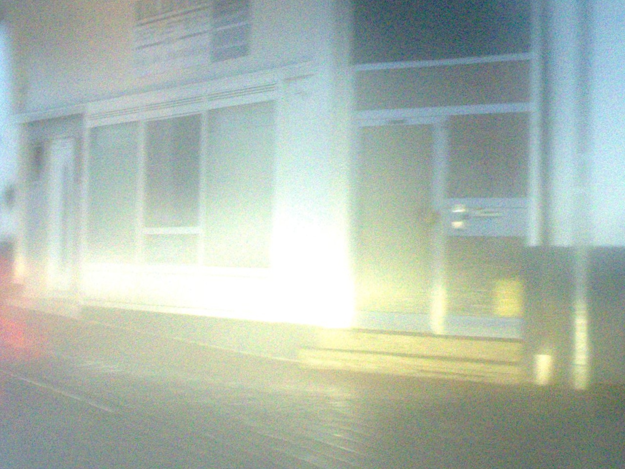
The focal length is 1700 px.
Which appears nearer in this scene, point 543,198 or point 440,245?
point 543,198

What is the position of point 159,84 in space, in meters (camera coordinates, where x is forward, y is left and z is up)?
(19.91, 1.79, 1.75)

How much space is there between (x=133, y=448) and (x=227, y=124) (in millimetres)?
7373

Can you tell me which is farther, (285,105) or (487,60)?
(285,105)

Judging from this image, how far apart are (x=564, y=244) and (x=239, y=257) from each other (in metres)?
4.86

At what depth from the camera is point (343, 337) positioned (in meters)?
15.6

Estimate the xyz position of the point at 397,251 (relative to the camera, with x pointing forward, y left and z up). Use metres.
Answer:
(15.95, -0.79, -0.16)

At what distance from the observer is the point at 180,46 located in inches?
767

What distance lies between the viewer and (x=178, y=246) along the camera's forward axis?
62.2ft

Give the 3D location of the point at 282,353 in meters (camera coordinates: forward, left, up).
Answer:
(16.64, 0.29, -1.16)

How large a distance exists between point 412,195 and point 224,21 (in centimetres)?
381

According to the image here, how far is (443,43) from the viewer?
15.3m

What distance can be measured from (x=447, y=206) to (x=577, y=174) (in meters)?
2.04

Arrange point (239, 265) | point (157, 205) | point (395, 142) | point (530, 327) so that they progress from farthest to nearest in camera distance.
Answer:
point (157, 205) > point (239, 265) > point (395, 142) > point (530, 327)

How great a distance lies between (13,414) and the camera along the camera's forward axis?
41.0 feet

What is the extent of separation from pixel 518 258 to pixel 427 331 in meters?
1.12

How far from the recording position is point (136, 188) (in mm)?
19684

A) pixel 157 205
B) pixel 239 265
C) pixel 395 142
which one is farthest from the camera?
pixel 157 205

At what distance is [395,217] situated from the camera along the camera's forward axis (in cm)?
1594

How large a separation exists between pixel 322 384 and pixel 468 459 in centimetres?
488

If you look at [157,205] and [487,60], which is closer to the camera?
[487,60]

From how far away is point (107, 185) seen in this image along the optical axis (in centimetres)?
2087

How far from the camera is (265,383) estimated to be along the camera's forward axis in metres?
14.9
